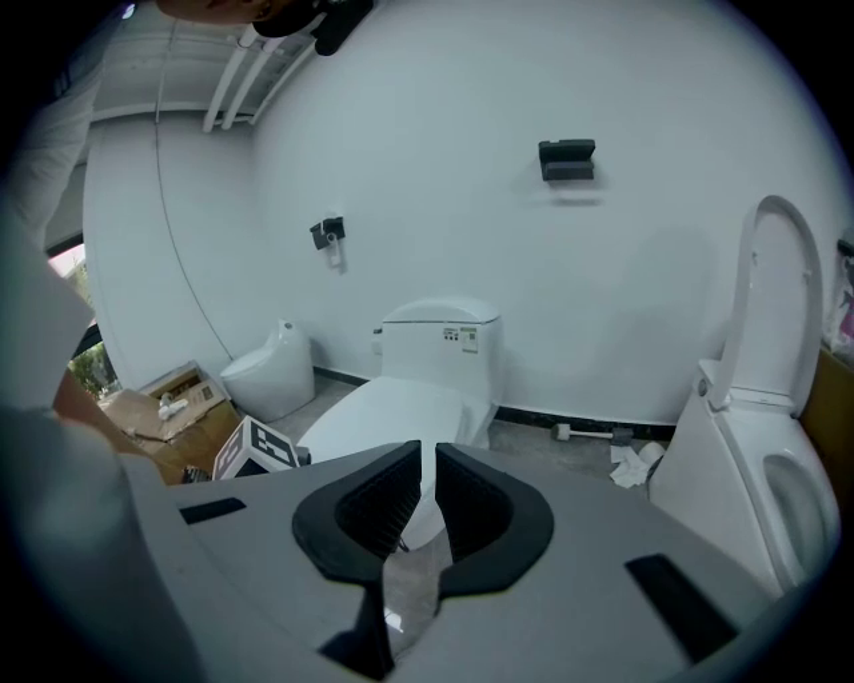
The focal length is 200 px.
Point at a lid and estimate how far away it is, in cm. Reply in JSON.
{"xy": [449, 310], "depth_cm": 55.4}
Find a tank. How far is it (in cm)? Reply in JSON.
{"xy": [446, 342], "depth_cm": 58.2}
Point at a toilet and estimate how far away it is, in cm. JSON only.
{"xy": [437, 390], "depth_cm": 51.6}
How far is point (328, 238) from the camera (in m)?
0.91
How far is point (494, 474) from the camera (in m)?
0.07
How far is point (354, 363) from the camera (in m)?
1.34
